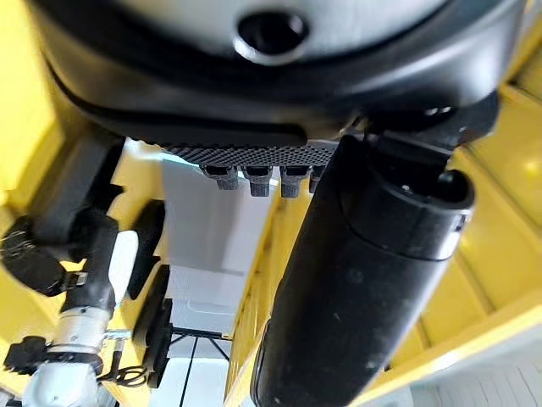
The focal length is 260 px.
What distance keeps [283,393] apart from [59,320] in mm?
333

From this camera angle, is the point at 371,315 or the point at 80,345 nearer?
the point at 371,315

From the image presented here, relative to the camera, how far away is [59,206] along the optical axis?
315 millimetres

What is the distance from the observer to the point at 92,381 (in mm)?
286

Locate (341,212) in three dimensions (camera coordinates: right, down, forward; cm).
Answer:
(1.4, 0.0, 6.0)

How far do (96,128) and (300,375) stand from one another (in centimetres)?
43.1

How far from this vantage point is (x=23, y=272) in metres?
0.291

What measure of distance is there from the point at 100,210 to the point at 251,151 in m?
0.360

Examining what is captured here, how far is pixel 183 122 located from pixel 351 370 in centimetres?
7.9

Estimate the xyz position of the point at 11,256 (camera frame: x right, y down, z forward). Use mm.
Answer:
(-313, 49, 290)

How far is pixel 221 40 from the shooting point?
0.142 ft

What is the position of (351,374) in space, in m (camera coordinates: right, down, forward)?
(0.019, 0.046, 0.073)

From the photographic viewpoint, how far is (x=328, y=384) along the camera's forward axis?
79 millimetres

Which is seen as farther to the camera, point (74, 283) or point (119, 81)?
point (74, 283)

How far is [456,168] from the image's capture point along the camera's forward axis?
0.943ft

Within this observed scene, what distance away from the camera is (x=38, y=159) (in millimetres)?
318

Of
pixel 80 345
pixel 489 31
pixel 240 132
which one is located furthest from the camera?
pixel 80 345

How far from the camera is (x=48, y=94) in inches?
12.13

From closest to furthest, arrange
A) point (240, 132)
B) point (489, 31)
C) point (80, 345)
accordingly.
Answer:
point (489, 31) < point (240, 132) < point (80, 345)

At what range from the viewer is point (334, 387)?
79 millimetres

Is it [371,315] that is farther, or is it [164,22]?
[371,315]
